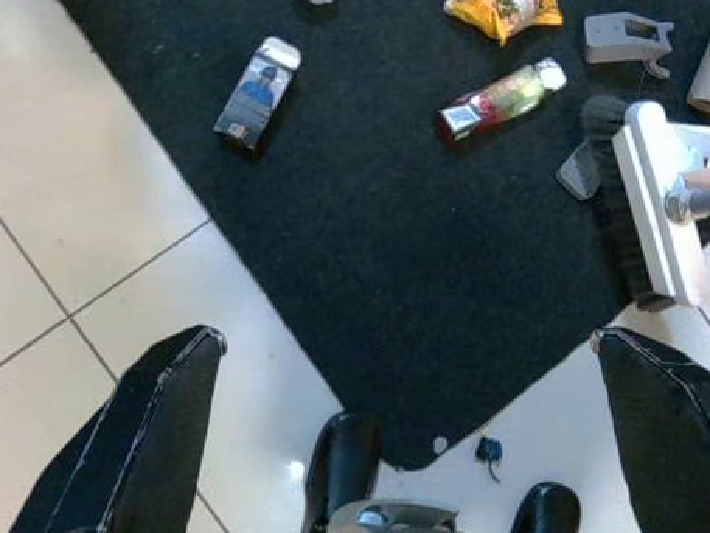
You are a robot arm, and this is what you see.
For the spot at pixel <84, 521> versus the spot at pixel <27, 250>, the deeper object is the spot at pixel <27, 250>.
